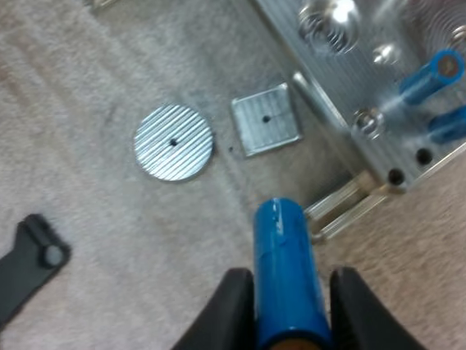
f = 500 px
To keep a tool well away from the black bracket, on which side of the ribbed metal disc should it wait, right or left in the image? right
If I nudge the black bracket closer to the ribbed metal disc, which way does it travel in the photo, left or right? right
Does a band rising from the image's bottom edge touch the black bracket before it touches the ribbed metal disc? yes
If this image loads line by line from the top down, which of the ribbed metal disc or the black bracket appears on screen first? the ribbed metal disc
